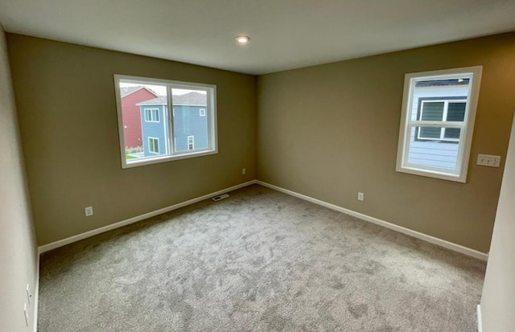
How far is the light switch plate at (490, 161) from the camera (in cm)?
249.6
